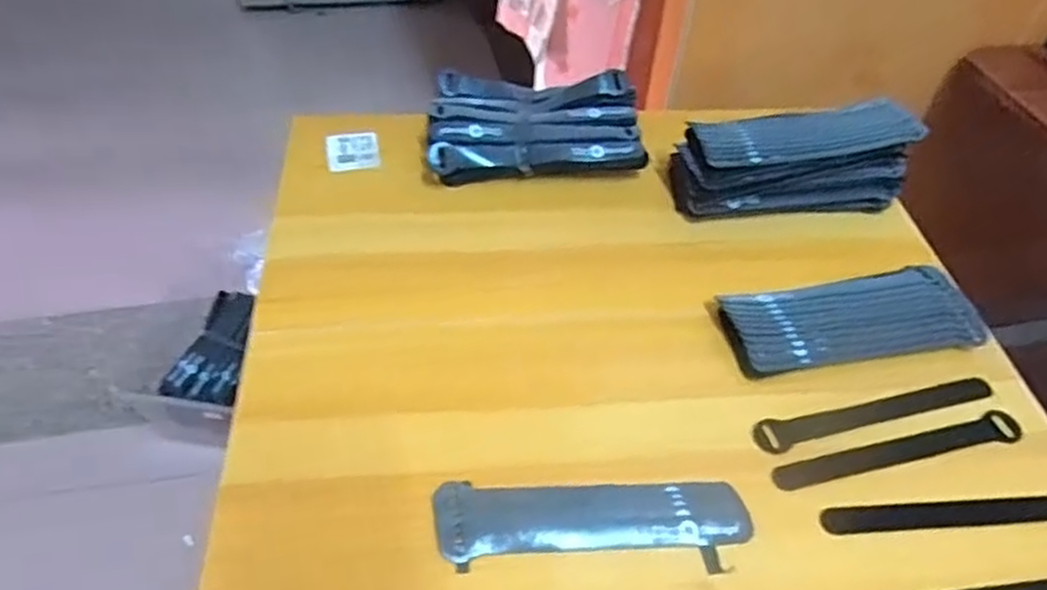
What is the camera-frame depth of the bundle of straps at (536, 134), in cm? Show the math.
Edge pixels: (427, 129), (639, 126)
True size parallel to the image plane ≈ 20.8 cm
Size in the image = √((639 - 427)² + (129 - 126)²) = 212 px
Focal length ≈ 730 px
Distance = focal length × true size / size in the image = 730 × 20.8 / 212 = 71.6 cm
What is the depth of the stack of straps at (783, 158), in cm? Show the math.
Edge pixels: (674, 147), (926, 136)
True size parallel to the image plane ≈ 23.3 cm
Size in the image = √((926 - 674)² + (147 - 136)²) = 252 px
Distance = focal length × true size / size in the image = 730 × 23.3 / 252 = 67.5 cm
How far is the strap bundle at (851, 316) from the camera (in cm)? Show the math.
Edge pixels: (725, 337), (970, 302)
True size parallel to the image plane ≈ 19.9 cm
Size in the image = √((970 - 725)² + (337 - 302)²) = 247 px
Distance = focal length × true size / size in the image = 730 × 19.9 / 247 = 58.8 cm
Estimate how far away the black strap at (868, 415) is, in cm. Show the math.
Edge pixels: (753, 440), (991, 391)
True size parallel to the image plane ≈ 18.0 cm
Size in the image = √((991 - 753)² + (440 - 391)²) = 243 px
Distance = focal length × true size / size in the image = 730 × 18.0 / 243 = 54.1 cm
